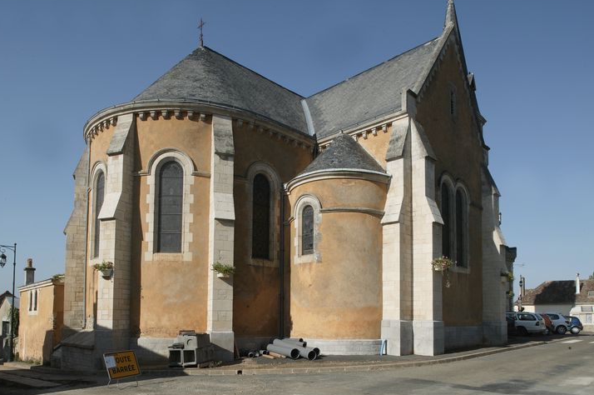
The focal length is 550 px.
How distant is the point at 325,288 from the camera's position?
21.0 metres

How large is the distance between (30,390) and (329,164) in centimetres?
1277

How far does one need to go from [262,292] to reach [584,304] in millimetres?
48803

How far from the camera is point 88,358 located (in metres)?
19.1

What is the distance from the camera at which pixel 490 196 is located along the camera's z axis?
27.6 meters

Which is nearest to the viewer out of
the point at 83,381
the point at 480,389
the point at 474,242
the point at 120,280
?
the point at 480,389

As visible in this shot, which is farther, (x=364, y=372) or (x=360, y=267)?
(x=360, y=267)

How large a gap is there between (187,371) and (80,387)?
3.25m

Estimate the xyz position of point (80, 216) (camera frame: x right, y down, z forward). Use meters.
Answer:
(-9.23, 0.80, 23.56)

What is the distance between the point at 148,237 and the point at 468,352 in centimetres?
1307

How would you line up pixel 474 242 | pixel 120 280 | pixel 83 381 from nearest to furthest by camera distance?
pixel 83 381 < pixel 120 280 < pixel 474 242

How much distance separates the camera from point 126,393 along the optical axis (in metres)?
13.4

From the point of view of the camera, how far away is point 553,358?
1980cm

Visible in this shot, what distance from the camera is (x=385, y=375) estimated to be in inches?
627

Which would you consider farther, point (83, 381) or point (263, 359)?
point (263, 359)

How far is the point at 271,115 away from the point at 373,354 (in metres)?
11.4

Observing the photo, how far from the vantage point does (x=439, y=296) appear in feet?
68.8

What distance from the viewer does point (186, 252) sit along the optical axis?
65.9ft

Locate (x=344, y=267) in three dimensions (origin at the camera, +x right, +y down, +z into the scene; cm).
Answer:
(177, 265, 2090)

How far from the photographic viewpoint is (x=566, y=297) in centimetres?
6003

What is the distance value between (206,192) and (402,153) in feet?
25.2

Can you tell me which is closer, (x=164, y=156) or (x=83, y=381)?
(x=83, y=381)

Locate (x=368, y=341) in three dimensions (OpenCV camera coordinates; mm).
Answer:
(2623, 5292, 20402)
